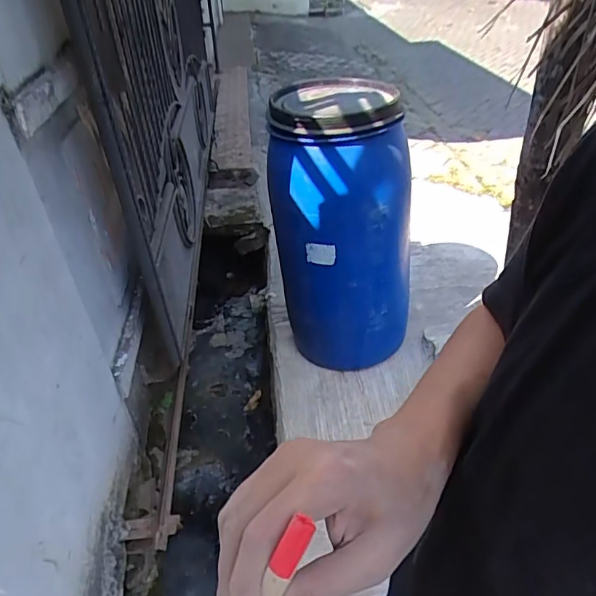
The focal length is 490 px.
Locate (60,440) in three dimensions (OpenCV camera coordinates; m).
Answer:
(-0.566, 0.339, 1.173)

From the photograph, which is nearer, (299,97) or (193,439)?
(299,97)

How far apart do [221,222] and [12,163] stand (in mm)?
1871

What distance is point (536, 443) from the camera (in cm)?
26.8

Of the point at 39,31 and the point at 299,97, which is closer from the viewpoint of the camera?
the point at 39,31

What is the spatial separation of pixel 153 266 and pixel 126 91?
0.525 metres

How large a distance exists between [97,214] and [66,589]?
987 millimetres

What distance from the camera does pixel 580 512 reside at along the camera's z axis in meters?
0.243

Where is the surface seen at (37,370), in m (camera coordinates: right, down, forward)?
(-0.547, 0.152, 1.032)

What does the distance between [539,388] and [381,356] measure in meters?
1.665

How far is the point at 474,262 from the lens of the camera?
2.534 metres

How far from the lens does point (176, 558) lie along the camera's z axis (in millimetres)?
1716

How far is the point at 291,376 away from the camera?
1931mm

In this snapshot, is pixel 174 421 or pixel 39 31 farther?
pixel 174 421

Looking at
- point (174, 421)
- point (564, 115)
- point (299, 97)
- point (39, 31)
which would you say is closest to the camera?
point (564, 115)

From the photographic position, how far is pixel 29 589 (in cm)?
94.1

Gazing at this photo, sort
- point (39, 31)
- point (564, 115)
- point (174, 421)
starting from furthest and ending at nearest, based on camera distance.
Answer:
point (174, 421) → point (39, 31) → point (564, 115)

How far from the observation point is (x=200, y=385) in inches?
95.12

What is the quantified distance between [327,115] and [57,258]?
2.689ft

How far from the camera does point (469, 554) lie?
314 millimetres

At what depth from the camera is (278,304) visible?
2.283 metres

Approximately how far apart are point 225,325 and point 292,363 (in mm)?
794

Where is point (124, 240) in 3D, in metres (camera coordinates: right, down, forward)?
(-0.586, -0.195, 1.661)
